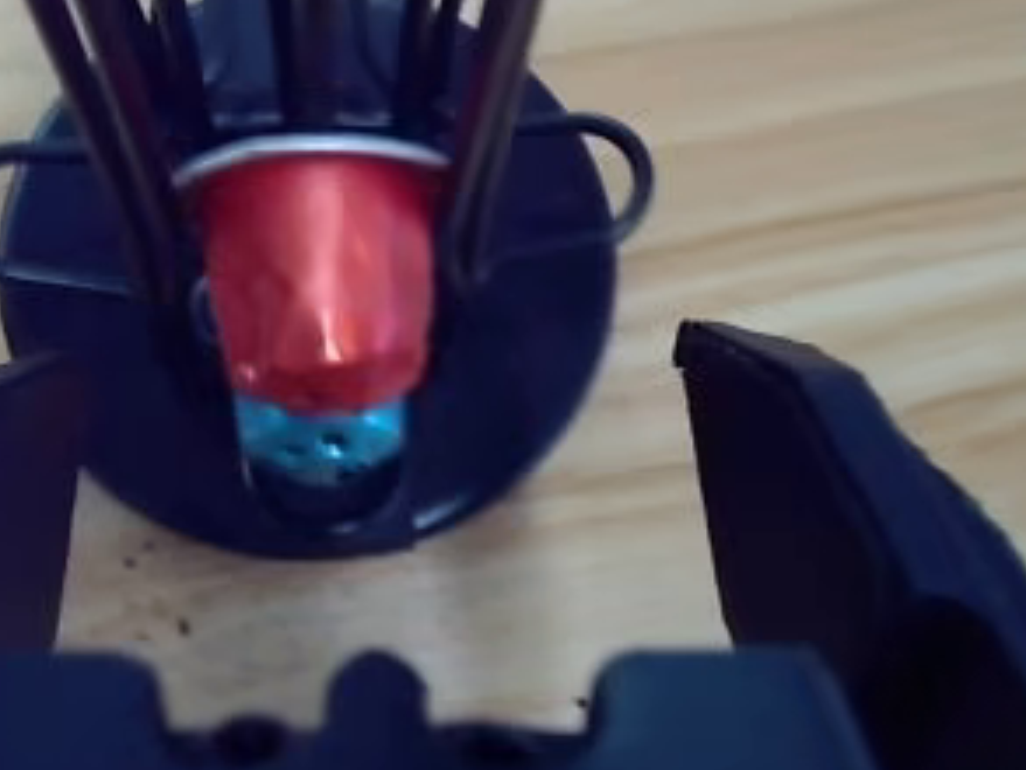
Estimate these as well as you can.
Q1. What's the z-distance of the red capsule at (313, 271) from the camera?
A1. 118 mm.

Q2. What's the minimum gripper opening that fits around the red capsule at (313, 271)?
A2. 27 mm.

